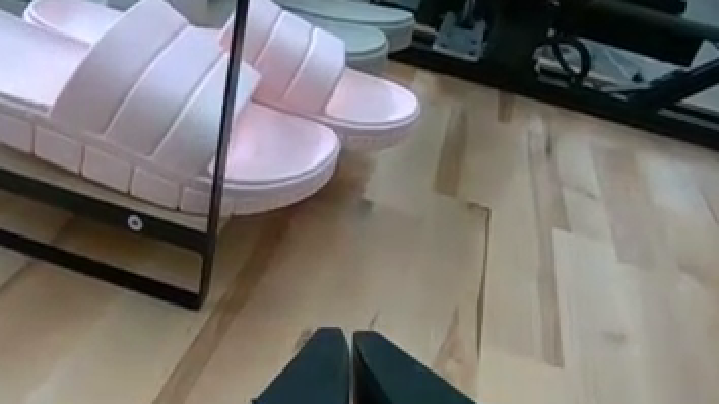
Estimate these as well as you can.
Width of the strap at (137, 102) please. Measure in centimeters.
approximately 6.3 cm
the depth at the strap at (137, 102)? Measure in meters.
approximately 0.280 m
